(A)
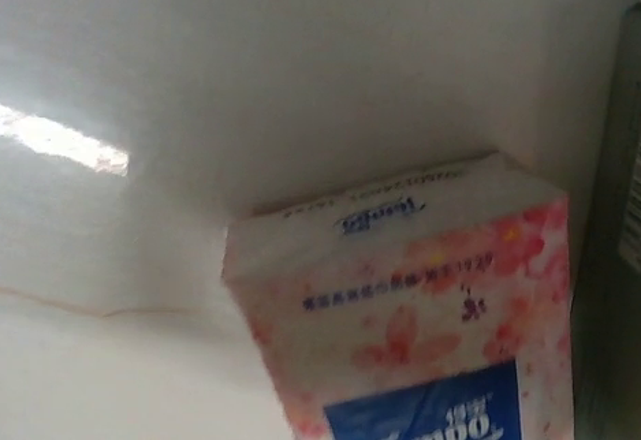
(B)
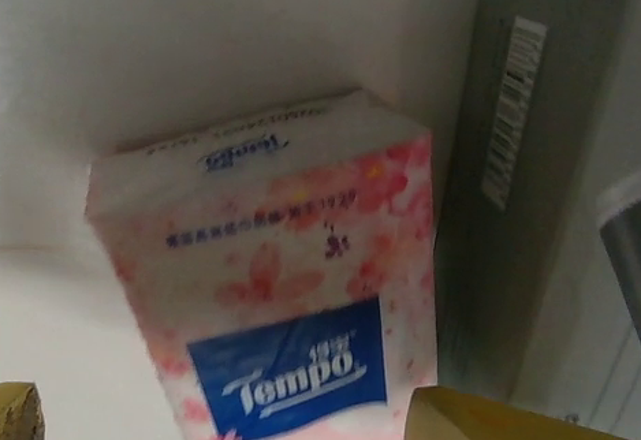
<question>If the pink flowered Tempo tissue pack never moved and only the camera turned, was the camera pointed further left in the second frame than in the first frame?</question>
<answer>no</answer>
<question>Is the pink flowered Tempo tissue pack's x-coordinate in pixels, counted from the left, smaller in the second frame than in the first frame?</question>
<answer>yes</answer>
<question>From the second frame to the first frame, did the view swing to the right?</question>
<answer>no</answer>
